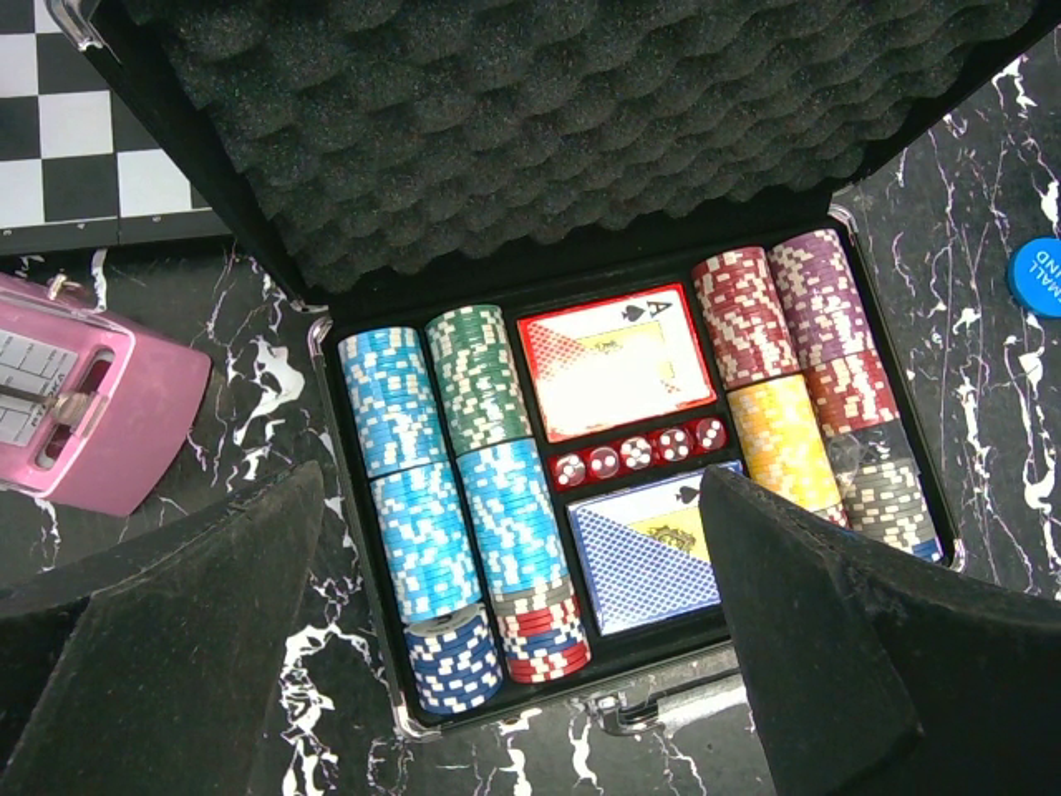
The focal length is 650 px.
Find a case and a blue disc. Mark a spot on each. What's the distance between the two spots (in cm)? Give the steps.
Case: pixel (657, 672), depth ≈ 30.9 cm
Blue disc: pixel (1036, 261), depth ≈ 39.2 cm
Offset in the image plane ≈ 33.1 cm
Depth offset = 39.2 - 30.9 = 8.3 cm
Distance = √(offset in the image plane² + depth offset²) = √(33.1² + 8.3²) = 34.1 cm
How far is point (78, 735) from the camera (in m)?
0.068
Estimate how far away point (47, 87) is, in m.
0.337
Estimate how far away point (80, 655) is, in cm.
6.7
